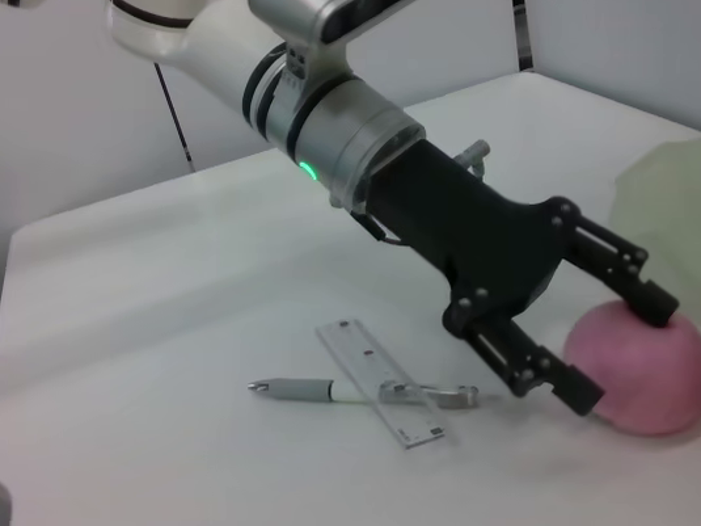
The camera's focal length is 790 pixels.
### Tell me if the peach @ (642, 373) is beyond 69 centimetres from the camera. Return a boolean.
False

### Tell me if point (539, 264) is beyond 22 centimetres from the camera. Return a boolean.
True

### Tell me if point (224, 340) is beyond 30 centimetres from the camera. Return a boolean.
True

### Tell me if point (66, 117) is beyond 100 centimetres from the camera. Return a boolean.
False

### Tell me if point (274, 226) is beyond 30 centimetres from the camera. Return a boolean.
True

